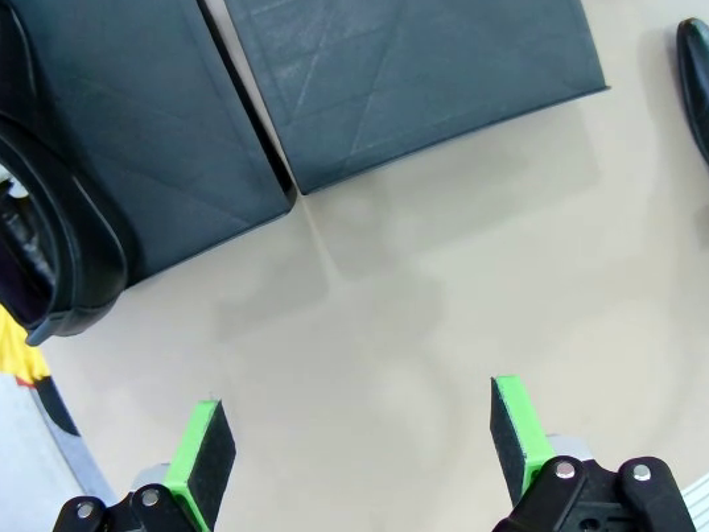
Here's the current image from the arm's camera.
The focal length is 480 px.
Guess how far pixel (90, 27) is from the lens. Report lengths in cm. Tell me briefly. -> Somewhere near 22.7 centimeters.
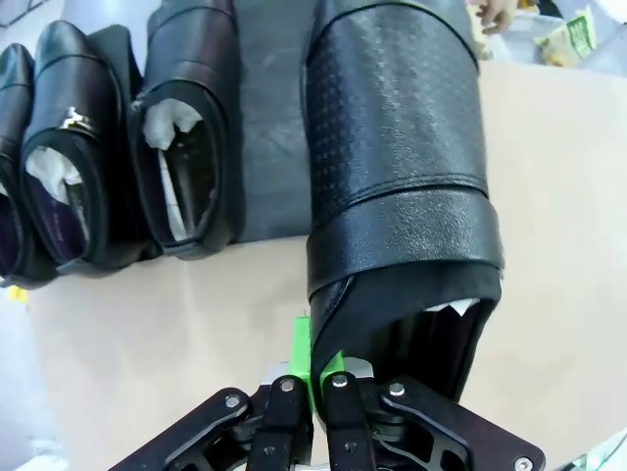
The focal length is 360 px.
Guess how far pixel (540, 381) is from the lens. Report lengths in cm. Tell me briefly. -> Somewhere near 37.2 centimeters.
